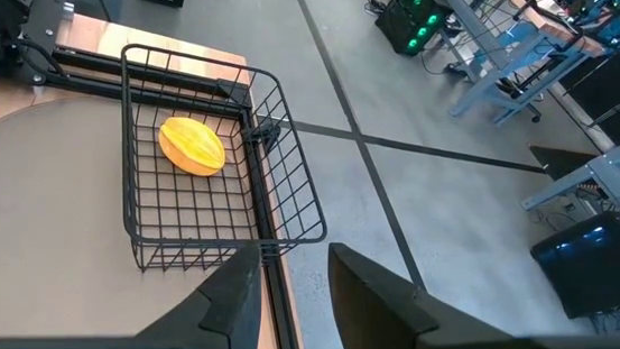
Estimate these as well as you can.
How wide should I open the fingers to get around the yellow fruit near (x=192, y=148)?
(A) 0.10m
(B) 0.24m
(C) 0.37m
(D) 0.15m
A
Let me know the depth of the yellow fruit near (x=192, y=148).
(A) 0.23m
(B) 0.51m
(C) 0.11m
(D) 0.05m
B
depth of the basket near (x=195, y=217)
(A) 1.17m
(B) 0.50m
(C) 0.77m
B
